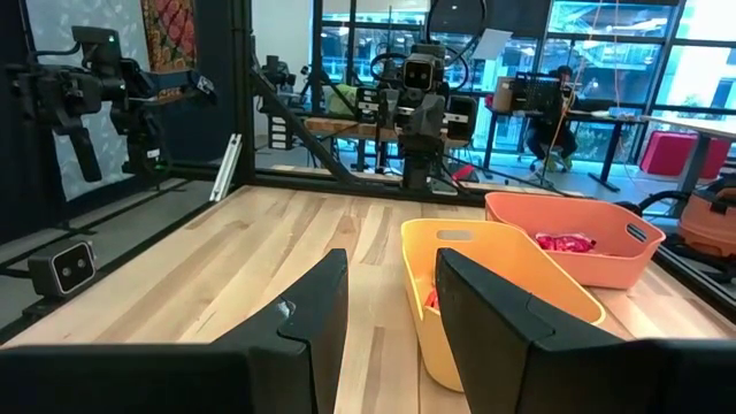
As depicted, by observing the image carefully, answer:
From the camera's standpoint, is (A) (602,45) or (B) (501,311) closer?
(B) (501,311)

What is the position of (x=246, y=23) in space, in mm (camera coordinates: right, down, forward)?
(-230, -351, 720)

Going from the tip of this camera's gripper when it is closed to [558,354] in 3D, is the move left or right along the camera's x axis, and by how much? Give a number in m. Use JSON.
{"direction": "right", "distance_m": 0.017}

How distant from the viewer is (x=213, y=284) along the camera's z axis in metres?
0.43

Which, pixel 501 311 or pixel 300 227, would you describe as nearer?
pixel 501 311

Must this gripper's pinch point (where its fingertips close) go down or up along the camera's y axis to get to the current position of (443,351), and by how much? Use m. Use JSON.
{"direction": "down", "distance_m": 0.095}

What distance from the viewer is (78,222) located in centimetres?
256.7

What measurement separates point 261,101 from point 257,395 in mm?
802

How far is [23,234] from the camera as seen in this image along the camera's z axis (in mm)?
2277

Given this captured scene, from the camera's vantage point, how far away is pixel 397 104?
58.0 centimetres

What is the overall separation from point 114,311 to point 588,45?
13.778 feet

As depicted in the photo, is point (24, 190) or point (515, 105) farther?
point (515, 105)

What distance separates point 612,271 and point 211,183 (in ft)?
2.40

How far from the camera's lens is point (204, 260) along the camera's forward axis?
0.48m

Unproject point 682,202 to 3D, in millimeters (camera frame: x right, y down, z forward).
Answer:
(2485, -19, 2908)

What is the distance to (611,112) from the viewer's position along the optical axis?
11.451ft

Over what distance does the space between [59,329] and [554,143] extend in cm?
386.9

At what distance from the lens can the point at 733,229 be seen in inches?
92.09

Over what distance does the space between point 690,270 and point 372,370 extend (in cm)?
47.3

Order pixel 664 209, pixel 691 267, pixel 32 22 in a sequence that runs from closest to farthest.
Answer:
pixel 691 267 < pixel 32 22 < pixel 664 209

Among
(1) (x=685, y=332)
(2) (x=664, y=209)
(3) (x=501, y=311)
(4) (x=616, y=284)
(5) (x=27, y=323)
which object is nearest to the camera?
(3) (x=501, y=311)

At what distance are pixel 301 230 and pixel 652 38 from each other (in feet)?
13.85

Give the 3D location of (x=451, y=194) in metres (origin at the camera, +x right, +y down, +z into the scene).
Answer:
(0.171, -0.021, 0.752)

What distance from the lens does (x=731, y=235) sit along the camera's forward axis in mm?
2337

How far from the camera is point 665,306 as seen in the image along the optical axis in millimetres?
441

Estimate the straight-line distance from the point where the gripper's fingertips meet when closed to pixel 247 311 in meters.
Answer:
0.32

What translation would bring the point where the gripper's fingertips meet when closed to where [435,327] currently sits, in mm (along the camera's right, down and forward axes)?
(43, 75, 177)
